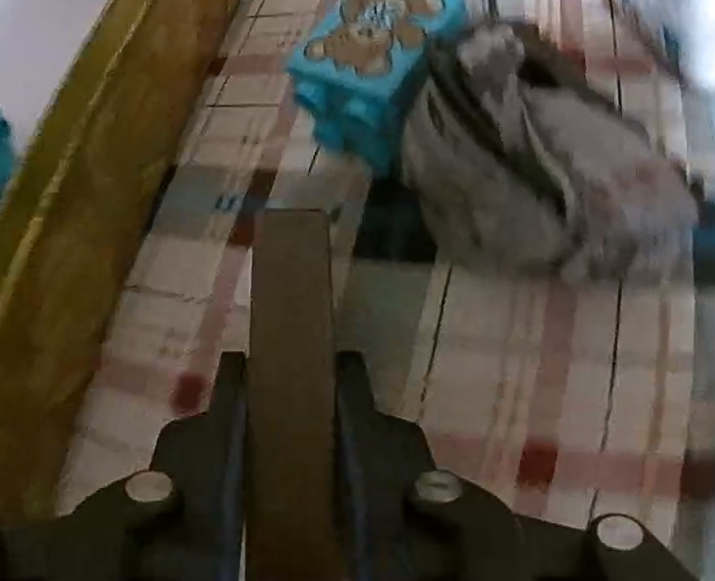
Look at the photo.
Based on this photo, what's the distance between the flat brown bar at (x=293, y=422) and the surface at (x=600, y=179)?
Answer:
~7.0cm
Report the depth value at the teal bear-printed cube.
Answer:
~13.1cm
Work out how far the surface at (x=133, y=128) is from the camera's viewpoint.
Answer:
~15.2cm
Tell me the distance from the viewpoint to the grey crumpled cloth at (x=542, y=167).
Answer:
~10.7cm
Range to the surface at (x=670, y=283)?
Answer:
~12.2cm
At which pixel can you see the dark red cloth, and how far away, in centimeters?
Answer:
No dark red cloth visible
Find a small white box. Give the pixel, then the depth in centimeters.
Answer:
Not in frame
